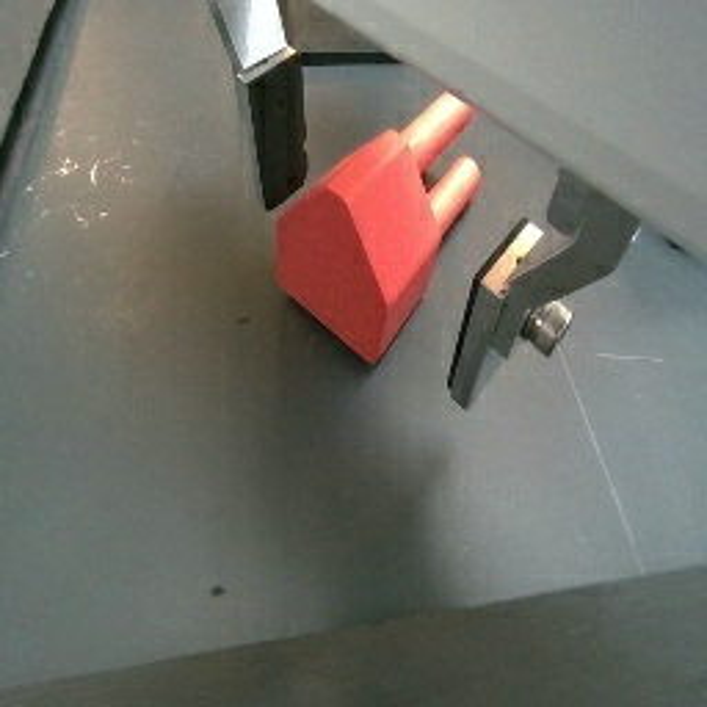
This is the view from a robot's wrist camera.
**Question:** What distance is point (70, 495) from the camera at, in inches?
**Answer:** approximately 5.7in

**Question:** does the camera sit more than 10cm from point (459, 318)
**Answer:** yep

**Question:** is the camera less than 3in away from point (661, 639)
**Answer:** nope

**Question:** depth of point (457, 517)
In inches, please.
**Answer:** approximately 5.9in

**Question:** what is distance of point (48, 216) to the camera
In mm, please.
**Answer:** approximately 201mm

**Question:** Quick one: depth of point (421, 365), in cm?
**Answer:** approximately 17.8cm

